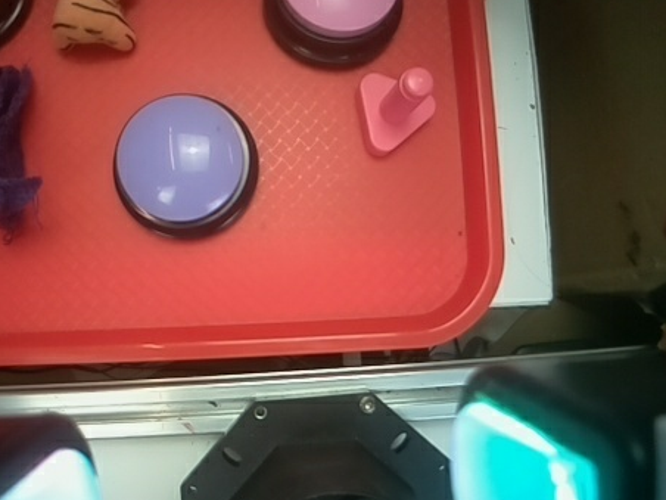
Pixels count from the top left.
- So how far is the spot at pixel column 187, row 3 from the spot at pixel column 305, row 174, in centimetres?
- about 13.5 cm
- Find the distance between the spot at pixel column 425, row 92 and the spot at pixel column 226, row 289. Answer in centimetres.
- about 16.1 cm
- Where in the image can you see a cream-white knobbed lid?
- The camera can't see the cream-white knobbed lid from here.
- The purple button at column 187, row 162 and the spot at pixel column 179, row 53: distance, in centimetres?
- about 8.6 cm
